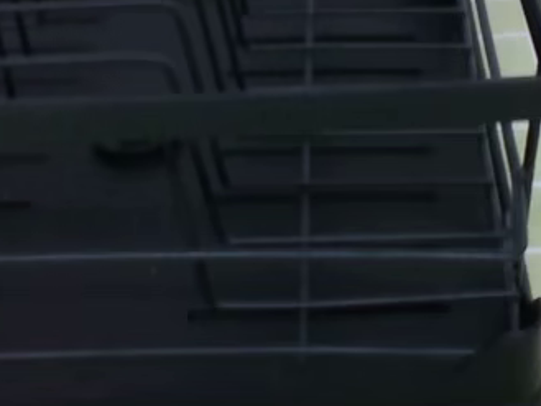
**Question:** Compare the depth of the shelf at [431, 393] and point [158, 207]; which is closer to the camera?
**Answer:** shelf at [431, 393]

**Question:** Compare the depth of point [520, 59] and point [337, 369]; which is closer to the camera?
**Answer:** point [337, 369]

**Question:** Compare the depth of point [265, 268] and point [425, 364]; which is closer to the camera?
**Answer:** point [425, 364]

